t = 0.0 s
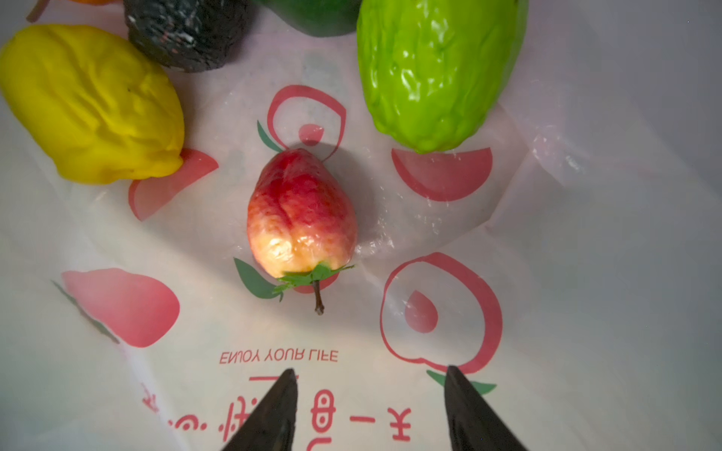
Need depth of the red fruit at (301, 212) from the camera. around 12.7 cm
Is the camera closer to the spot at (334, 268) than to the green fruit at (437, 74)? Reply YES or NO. NO
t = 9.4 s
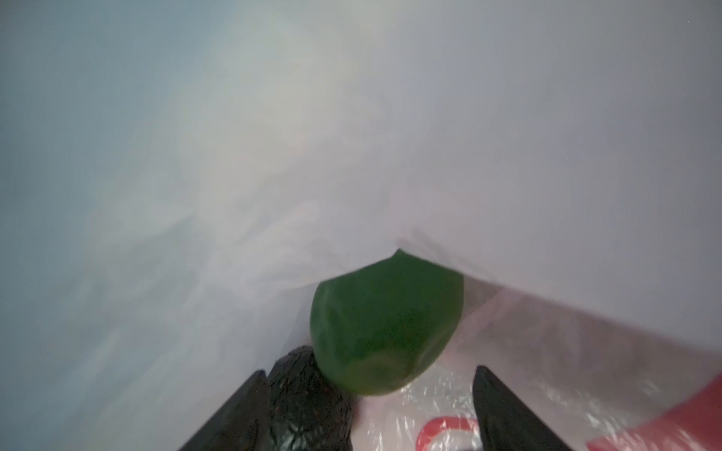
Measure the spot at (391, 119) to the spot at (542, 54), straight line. around 9.1 cm
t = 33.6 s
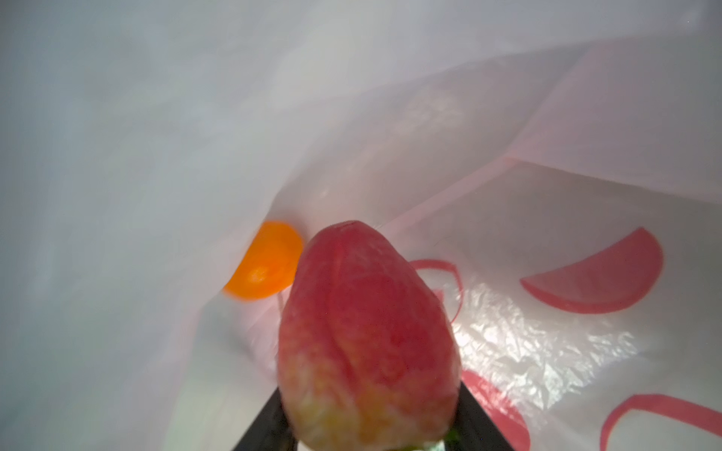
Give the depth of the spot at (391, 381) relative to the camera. around 6.6 cm
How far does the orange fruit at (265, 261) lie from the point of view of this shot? around 18.9 cm
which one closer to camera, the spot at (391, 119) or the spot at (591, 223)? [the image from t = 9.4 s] the spot at (591, 223)
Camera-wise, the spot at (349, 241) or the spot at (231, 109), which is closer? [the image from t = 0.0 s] the spot at (349, 241)
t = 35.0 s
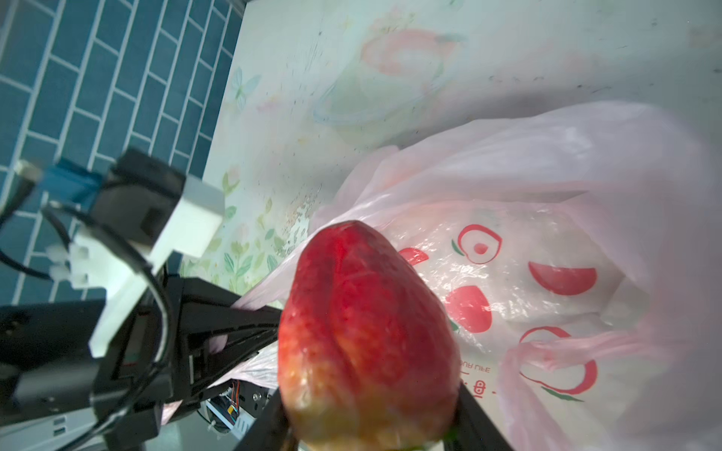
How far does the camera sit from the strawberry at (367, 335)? around 7.0 cm
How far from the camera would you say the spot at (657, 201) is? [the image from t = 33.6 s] around 13.5 cm
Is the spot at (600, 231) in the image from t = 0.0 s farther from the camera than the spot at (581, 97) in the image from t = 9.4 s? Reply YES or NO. YES
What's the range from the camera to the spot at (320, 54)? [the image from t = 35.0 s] around 50.0 cm
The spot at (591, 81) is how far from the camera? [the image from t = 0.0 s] around 14.9 cm
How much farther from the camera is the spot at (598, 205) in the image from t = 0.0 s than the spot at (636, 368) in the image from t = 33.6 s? 2.2 cm
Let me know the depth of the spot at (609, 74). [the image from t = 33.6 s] around 14.6 cm
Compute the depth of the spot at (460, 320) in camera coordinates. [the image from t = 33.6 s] around 16.8 cm
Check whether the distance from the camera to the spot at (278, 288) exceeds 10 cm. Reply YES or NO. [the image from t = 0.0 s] YES
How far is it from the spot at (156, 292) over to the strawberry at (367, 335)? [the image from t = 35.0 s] around 10.8 cm
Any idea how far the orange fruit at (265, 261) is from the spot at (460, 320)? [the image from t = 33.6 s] around 14.3 cm
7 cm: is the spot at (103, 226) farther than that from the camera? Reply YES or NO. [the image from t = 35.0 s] YES
